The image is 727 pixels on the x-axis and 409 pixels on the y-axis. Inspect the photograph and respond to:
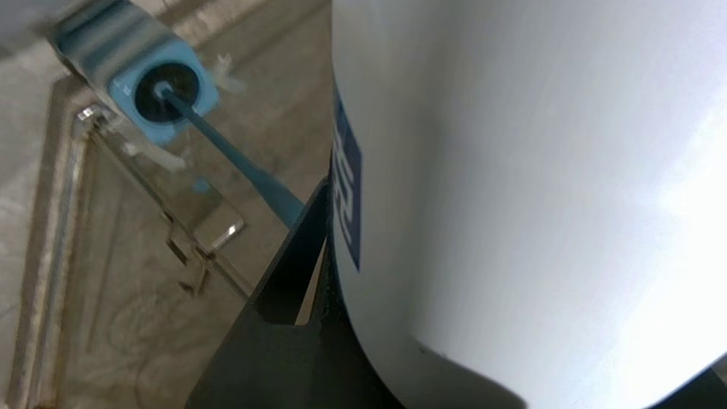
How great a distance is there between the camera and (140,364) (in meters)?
0.810

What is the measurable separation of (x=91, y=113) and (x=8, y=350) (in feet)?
1.186

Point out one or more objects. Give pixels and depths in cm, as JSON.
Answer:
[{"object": "blue toilet brush holder", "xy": [155, 90], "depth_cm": 49.3}]

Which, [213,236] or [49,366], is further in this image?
[49,366]

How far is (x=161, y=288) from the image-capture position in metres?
0.776

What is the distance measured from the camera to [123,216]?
0.672 m

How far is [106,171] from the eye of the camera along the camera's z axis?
2.043 feet

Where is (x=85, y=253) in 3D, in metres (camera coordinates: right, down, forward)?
(-0.367, 0.065, 0.666)

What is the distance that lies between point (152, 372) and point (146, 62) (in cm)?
57.1

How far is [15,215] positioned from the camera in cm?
60.6

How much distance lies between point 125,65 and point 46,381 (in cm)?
50.9

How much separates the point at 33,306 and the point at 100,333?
0.357ft

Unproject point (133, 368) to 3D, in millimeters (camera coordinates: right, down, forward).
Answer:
(-372, 268, 805)

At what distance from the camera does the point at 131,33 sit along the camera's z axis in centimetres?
49.4

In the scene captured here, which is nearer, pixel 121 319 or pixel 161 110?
pixel 161 110

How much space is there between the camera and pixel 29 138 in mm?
577

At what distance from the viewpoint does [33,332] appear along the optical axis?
673 millimetres

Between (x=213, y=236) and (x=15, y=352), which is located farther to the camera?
(x=15, y=352)
